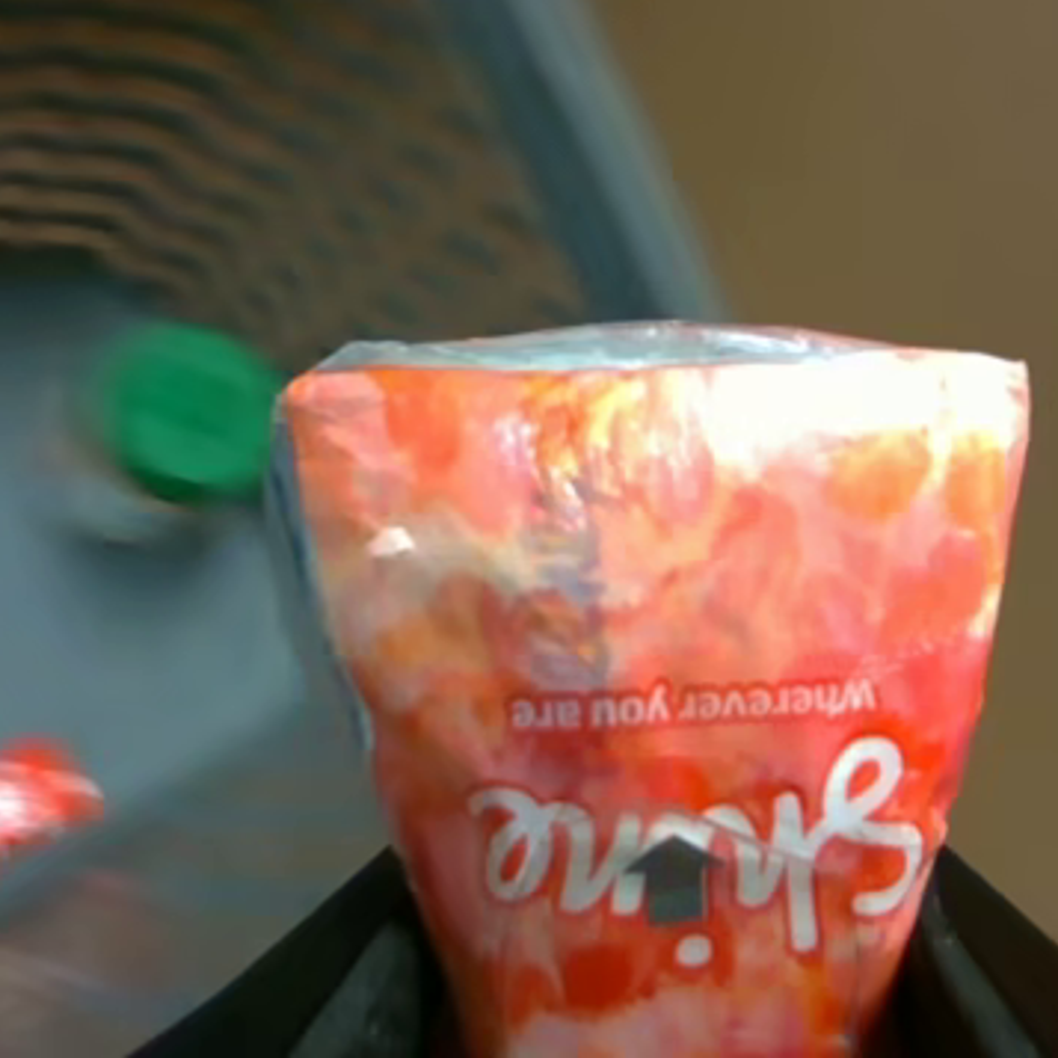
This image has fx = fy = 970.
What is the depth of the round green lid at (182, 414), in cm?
36.0
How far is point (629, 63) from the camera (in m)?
0.59
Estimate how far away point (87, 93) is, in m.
0.32
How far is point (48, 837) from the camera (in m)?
0.35
